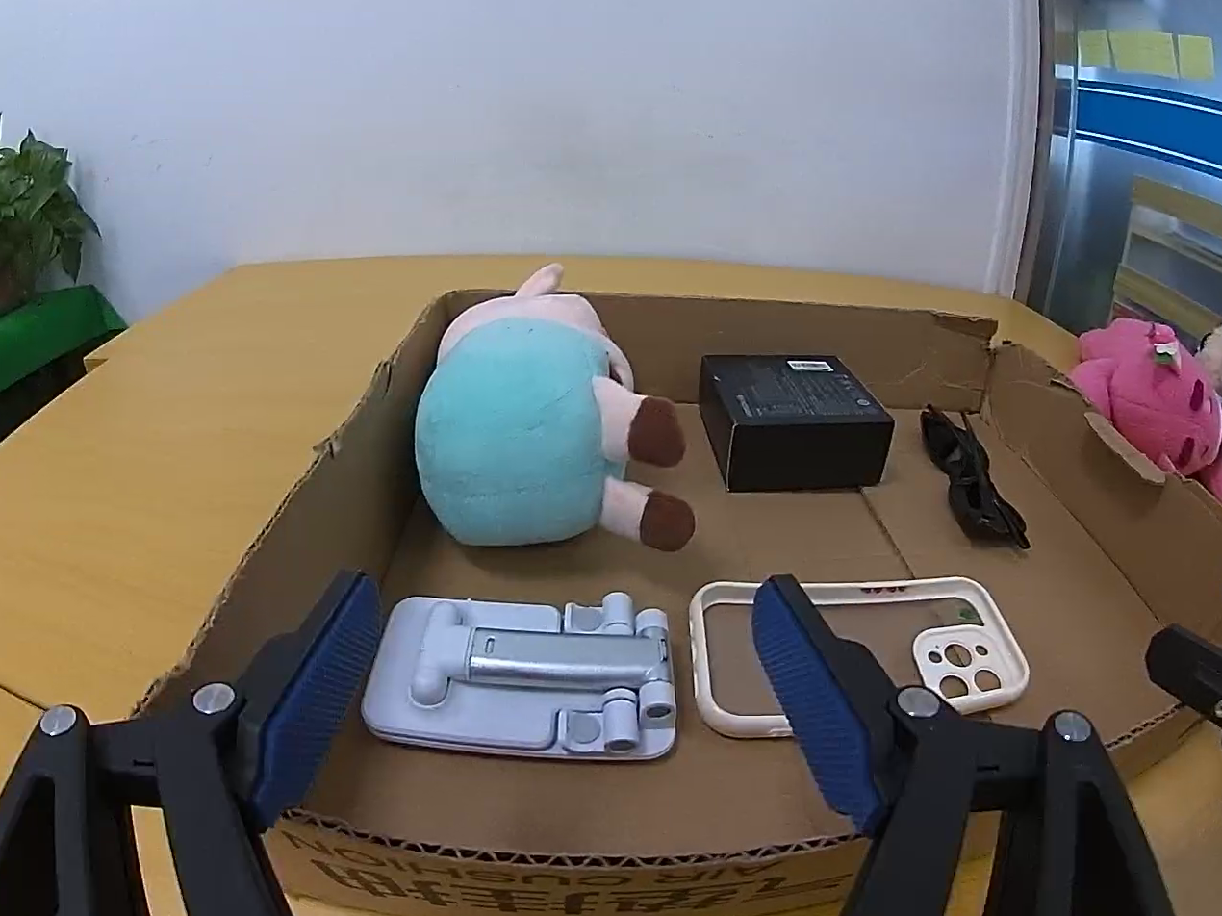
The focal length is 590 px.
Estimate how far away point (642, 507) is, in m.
0.232
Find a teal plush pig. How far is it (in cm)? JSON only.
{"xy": [531, 412], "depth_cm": 22.9}
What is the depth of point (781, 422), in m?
0.302
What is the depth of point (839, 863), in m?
0.090
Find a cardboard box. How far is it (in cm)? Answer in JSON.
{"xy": [724, 828], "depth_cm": 15.0}
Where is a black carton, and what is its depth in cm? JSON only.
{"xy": [788, 420], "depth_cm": 30.3}
